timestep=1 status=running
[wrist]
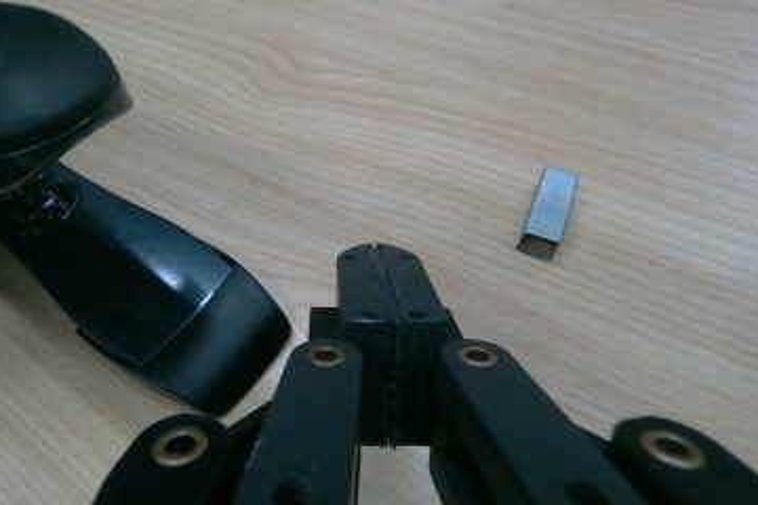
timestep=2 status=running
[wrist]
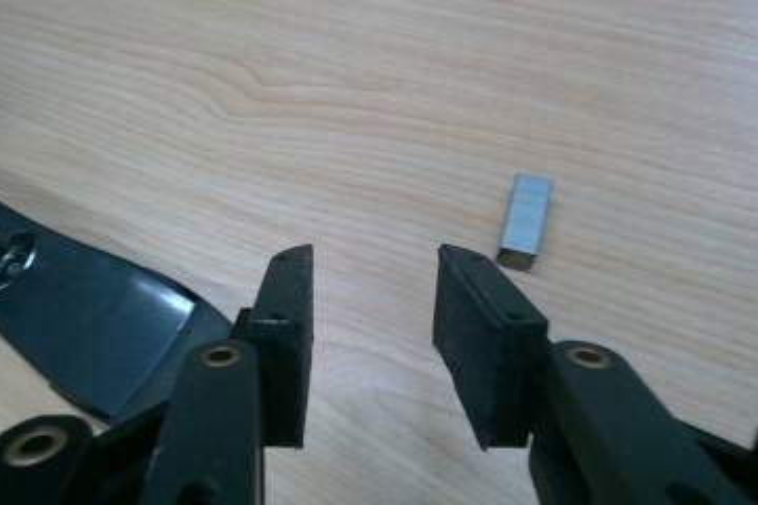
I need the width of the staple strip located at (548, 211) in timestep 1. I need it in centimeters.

1.3 cm

